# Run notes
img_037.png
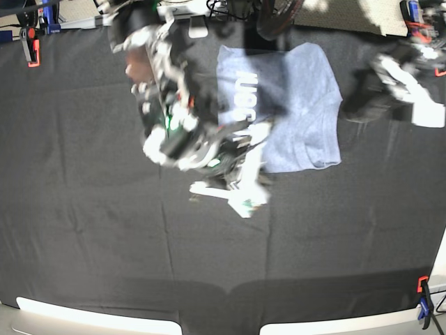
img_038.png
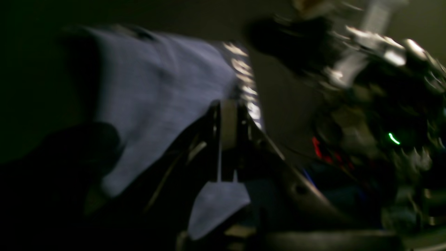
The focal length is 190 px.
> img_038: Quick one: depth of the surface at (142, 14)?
22.8 centimetres
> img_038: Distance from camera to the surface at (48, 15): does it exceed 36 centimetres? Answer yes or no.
no
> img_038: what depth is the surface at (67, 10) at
18.5 centimetres
